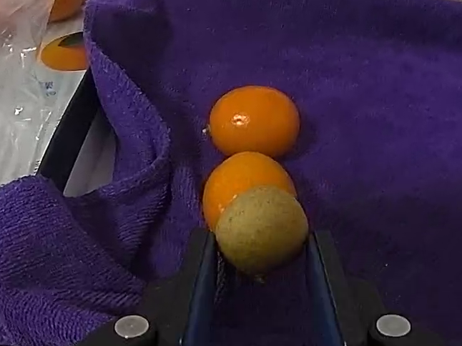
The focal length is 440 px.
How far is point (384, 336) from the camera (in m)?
0.073
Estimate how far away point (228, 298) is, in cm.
13.7
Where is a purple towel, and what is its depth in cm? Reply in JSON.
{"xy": [443, 169], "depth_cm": 18.9}
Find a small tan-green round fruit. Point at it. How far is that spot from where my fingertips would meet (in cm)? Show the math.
Where the fingertips would meet: pixel (259, 244), depth: about 13.1 cm
Small tan-green round fruit: pixel (260, 229), depth: about 10.9 cm
Forward = object depth - fingertip depth = 10.9 - 13.1 = -2.2 cm
Right of the fingertips: about 0.0 cm
Down from the fingertips: about -1.0 cm
Distance = sqrt(forward^2 + right^2 + down^2) = sqrt((-2.2)^2 + 0.0^2 + (-1.0)^2) = 2.4 cm
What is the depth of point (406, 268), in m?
0.152
